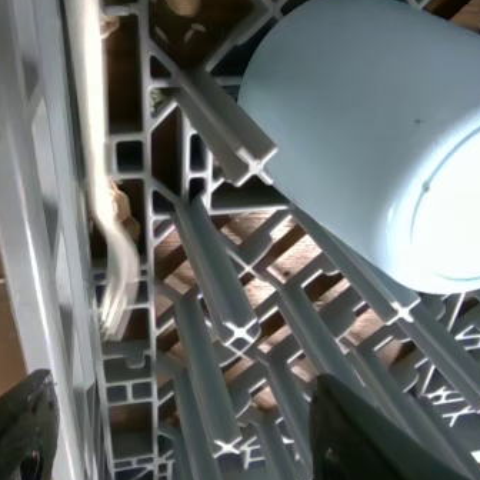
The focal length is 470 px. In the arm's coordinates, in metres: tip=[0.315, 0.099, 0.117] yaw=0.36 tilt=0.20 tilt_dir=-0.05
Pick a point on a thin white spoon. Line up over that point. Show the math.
Thin white spoon: pixel (103, 185)
Spot straight below the gripper: (128, 182)
Error right in the picture ≈ -0.010 m
Error up in the picture ≈ -0.001 m
Picture right, in the arm's axes = (cos(yaw), sin(yaw)) = (cos(0.36), sin(0.36)) = (0.936, 0.352)
Picture up, in the arm's axes = (-sin(yaw), cos(yaw)) = (-0.352, 0.936)
Move = error right * picture right + error up * picture up = -0.010 * (0.936, 0.352) + (-0.001) * (-0.352, 0.936) = (-0.009, -0.004) m
Goal = tip + move = (0.315, 0.099) + (-0.009, -0.004) = (0.306, 0.095) m
Length of the move = sqrt((-0.009)^2 + (-0.004)^2) = 0.010 m
Lined up already (within 0.02 m)? 0.010 < 0.02, so yes
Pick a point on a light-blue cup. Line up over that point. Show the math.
Light-blue cup: pixel (425, 140)
Spot straight below the gripper: (128, 182)
Error right in the picture ≈ 0.060 m
Error up in the picture ≈ 0.044 m
Picture right, in the arm's axes = (cos(yaw), sin(yaw)) = (cos(0.36), sin(0.36)) = (0.936, 0.352)
Picture up, in the arm's axes = (-sin(yaw), cos(yaw)) = (-0.352, 0.936)
Move = error right * picture right + error up * picture up = 0.060 * (0.936, 0.352) + 0.044 * (-0.352, 0.936) = (0.041, 0.062) m
Goal = tip + move = (0.315, 0.099) + (0.041, 0.062) = (0.356, 0.161) m
Length of the move = sqrt(0.041^2 + 0.062^2) = 0.074 m
Lined up already (within 0.02 m)? 0.074 >= 0.02, so no
